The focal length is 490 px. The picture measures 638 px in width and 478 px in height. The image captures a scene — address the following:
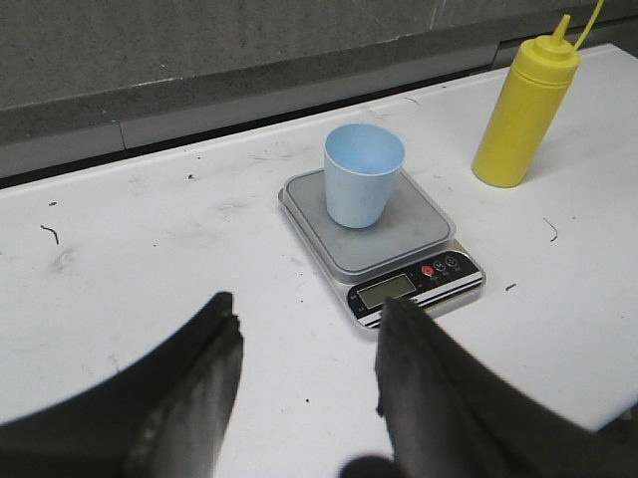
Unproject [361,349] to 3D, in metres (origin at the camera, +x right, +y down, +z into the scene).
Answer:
(0.037, 0.118, 0.436)

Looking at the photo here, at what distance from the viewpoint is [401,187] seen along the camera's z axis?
1.764 ft

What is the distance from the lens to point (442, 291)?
46.3cm

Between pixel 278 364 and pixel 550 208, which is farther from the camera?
pixel 550 208

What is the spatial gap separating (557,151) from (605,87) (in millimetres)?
233

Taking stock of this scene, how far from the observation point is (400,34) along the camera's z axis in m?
0.671

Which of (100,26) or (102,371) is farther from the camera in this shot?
(100,26)

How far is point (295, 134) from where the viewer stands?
2.142 feet

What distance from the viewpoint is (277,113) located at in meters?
0.666

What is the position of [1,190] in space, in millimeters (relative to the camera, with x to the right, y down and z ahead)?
(-348, -29, 539)

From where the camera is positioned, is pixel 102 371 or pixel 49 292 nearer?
pixel 102 371

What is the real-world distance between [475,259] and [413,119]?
26.0 centimetres

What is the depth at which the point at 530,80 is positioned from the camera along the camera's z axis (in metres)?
0.505

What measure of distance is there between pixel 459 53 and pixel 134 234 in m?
0.551

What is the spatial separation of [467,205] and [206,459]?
530mm

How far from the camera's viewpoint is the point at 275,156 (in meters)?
0.618

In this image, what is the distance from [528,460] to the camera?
2.42 inches

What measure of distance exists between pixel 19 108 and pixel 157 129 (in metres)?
0.146

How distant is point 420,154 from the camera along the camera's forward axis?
2.109ft

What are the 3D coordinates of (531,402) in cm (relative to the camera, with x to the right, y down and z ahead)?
(3.3, 2.9, 7.6)

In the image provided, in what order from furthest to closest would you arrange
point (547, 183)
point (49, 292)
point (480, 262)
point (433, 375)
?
point (547, 183), point (480, 262), point (49, 292), point (433, 375)

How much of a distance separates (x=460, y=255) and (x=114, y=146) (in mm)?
415

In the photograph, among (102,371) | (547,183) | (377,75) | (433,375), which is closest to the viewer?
(433,375)
